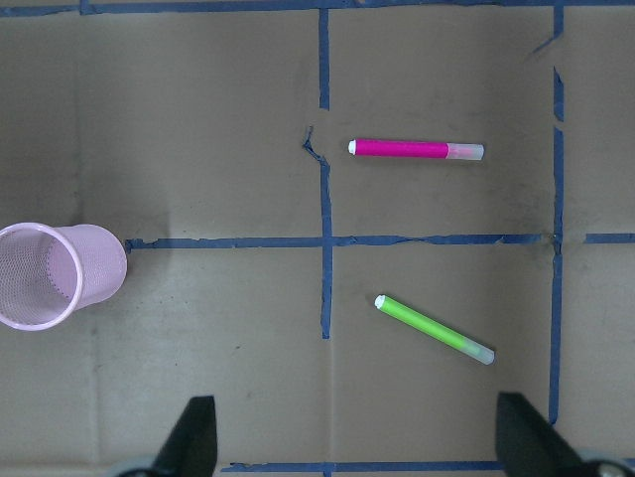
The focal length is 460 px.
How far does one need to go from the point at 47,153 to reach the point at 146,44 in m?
0.151

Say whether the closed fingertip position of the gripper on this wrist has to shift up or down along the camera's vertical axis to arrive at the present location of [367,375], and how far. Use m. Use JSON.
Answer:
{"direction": "down", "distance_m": 0.086}

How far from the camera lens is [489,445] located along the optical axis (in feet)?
1.586

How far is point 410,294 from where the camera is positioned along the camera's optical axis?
0.476 metres

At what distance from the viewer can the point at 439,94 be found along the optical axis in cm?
46.6

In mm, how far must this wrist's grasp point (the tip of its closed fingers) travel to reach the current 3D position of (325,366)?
329

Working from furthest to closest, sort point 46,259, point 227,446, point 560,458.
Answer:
1. point 227,446
2. point 46,259
3. point 560,458

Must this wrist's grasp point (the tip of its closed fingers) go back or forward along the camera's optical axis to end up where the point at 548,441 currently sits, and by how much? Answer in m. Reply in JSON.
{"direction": "back", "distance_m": 0.045}

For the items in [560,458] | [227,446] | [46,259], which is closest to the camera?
[560,458]

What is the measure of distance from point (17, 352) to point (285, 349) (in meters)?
0.282

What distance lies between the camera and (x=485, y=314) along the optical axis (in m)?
0.476

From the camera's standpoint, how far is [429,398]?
48.1cm

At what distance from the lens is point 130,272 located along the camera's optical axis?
47.5 cm

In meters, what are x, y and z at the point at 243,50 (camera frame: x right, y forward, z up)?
(-0.081, 0.464, 0.187)

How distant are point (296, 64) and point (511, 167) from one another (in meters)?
0.243

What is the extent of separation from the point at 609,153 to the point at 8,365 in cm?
66.3

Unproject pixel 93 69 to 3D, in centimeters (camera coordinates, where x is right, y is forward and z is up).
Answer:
(-23.3, 46.5, 16.9)

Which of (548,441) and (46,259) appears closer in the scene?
(548,441)

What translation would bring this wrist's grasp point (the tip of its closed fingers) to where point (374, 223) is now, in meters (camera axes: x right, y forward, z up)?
(0.042, 0.313, 0.073)

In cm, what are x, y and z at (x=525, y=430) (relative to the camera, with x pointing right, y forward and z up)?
(5.5, 12.5, -5.3)

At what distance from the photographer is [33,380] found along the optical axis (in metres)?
0.480

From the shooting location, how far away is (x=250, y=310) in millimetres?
477

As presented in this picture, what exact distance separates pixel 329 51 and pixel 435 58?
10.7 cm

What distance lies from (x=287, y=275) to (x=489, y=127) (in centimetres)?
25.7

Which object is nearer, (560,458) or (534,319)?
(560,458)

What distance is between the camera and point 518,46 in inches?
18.24

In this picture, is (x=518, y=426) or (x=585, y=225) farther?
(x=585, y=225)
